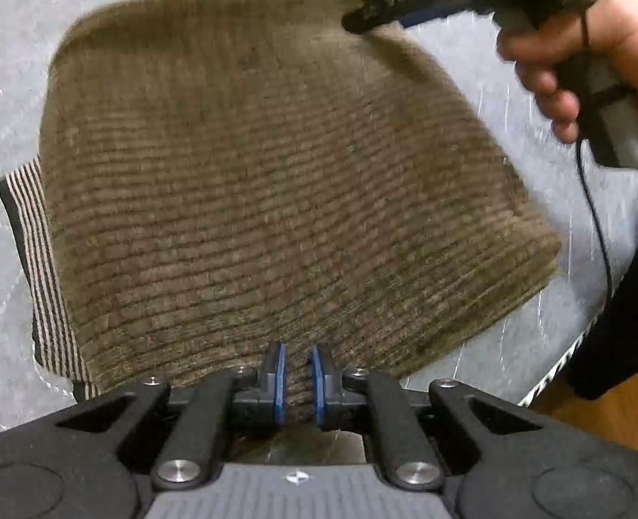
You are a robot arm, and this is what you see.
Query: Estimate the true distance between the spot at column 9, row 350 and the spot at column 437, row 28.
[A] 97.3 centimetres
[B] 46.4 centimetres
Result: [B]
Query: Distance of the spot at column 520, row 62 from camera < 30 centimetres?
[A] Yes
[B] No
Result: [A]
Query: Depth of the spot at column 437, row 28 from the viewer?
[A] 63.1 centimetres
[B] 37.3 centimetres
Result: [B]
